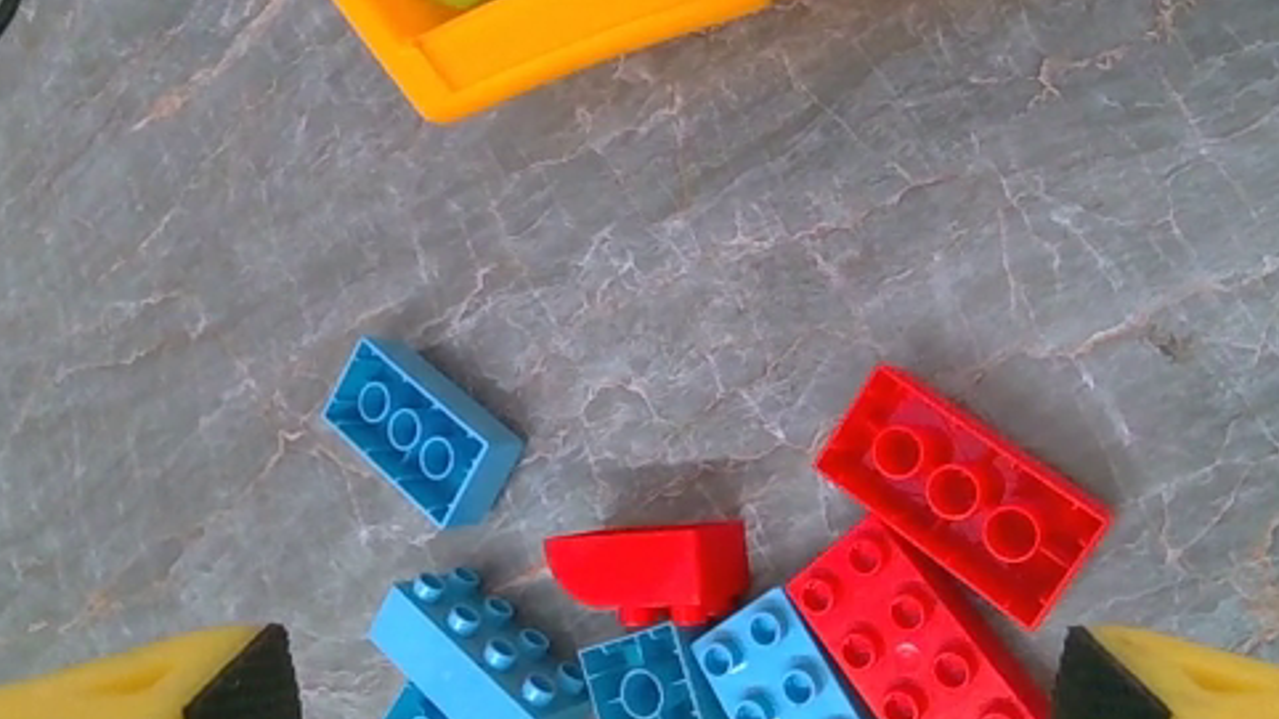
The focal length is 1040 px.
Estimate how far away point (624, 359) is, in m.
0.32
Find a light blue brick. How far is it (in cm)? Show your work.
Pixel: (489, 669)
Edges: (440, 706), (521, 625)
Size in pixels = √((521 - 440)² + (706 - 625)²) = 115 px
Real size ≈ 3.2 cm
Distance from the camera = focal length × real size / size in pixels = 1040 × 3.2 / 115 = 28.9 cm
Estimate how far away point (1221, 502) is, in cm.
23.9
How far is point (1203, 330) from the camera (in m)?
0.24
